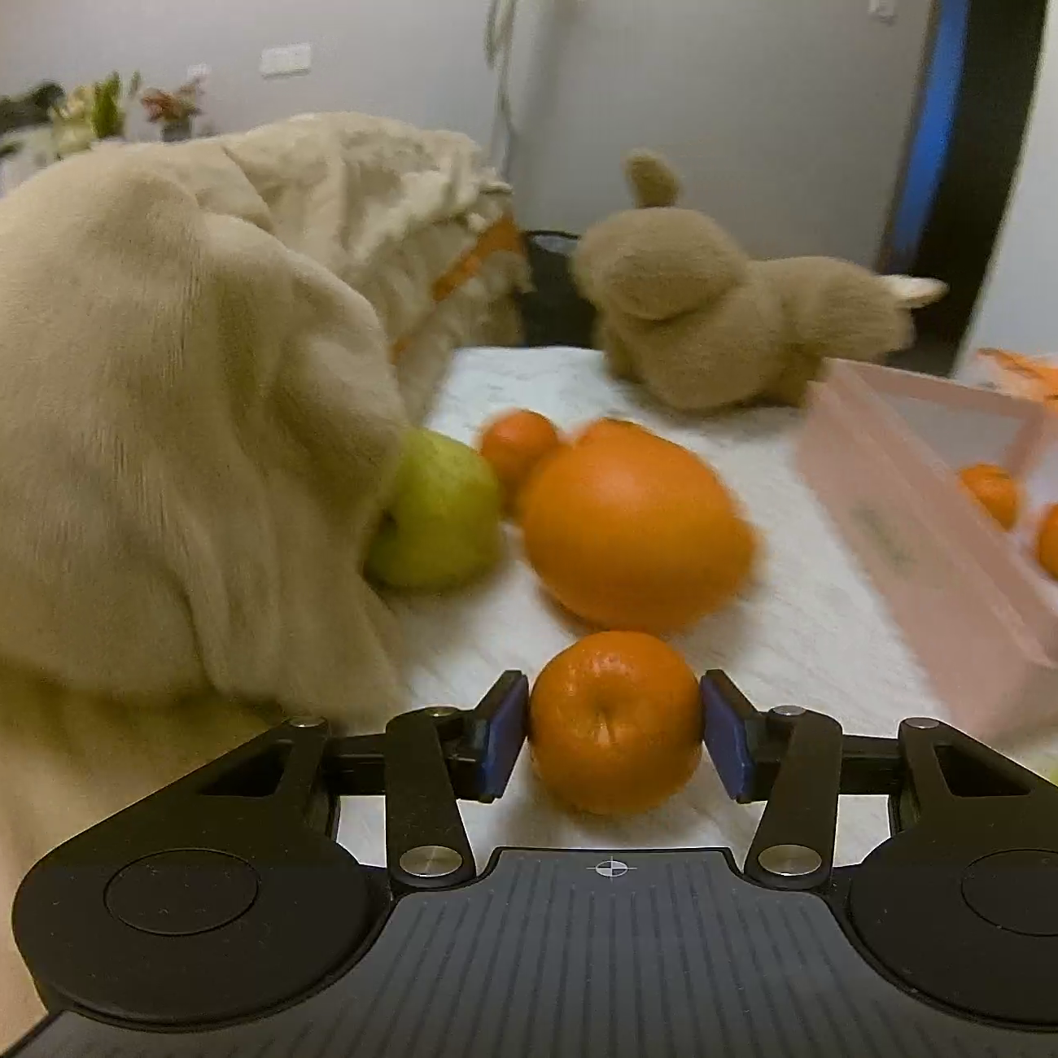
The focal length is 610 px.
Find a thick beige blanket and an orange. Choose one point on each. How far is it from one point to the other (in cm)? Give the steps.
Thick beige blanket: at (180, 405), depth ≈ 11.0 cm
Orange: at (614, 706), depth ≈ 12.8 cm
Gap in the image plane ≈ 11.7 cm
Depth gap = 12.8 - 11.0 = 1.8 cm
Total distance = sqrt(gap in the image plane^2 + depth gap^2) = sqrt(11.7^2 + 1.8^2) = 11.8 cm
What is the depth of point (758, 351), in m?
0.33
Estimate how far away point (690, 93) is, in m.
1.40
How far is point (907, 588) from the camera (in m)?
0.23
